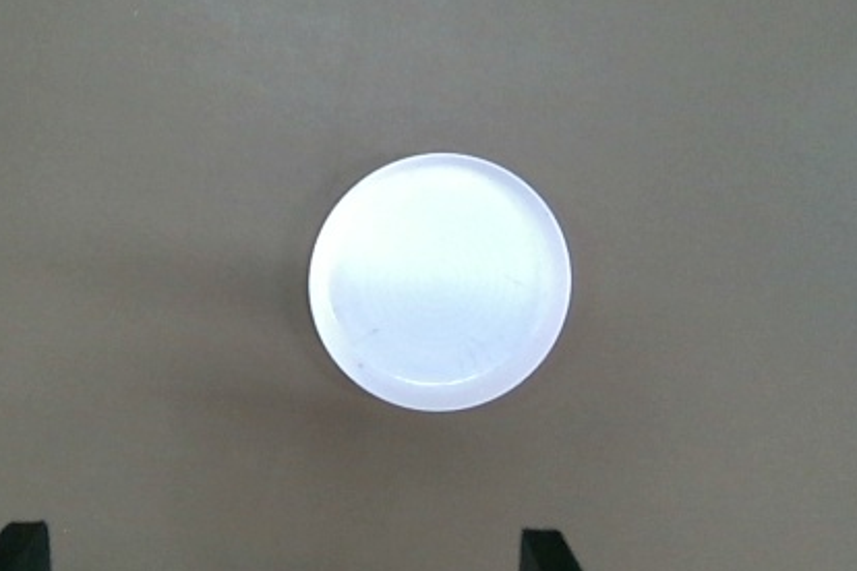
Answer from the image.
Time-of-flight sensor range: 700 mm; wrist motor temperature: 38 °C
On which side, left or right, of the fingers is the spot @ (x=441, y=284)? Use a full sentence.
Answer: The lateral correction needed for the spot @ (x=441, y=284) is to the right.
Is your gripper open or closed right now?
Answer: It's open
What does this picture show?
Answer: A round white plate, seen from above, sits on a plain brownish-grey surface, with two dark gripper tips at the bottom edge.
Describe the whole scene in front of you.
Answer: A single round, pale dish with a raised rim lies near the middle of a plain grey-brown surface. It looks empty, with bright light reflecting off it and a few faint marks. The dark tips of the gripper show along the bottom edge of the view.
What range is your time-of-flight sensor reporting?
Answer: 700 mm
